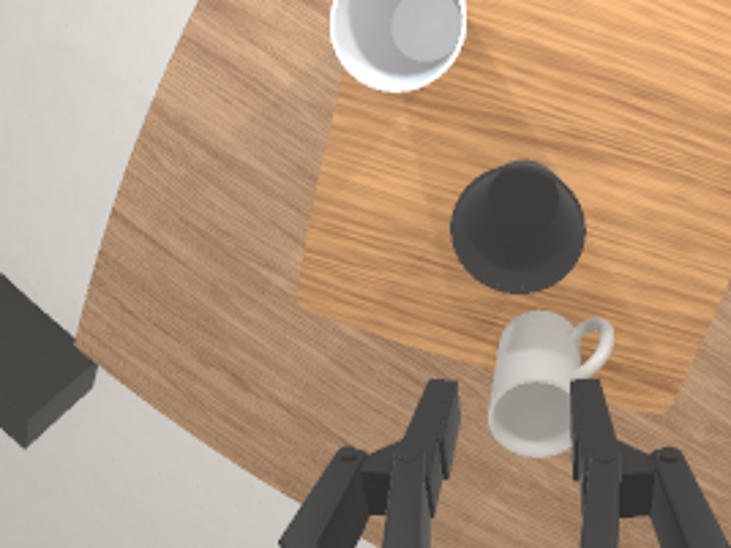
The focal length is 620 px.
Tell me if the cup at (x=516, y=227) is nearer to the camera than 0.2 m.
No
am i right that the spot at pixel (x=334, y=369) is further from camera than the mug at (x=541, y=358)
Yes
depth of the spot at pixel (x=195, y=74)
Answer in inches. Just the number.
19.8
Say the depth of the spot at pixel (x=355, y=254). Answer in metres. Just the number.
0.515
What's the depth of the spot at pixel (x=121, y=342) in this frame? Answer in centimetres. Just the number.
63.1
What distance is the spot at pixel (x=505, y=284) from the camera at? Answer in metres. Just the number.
0.402
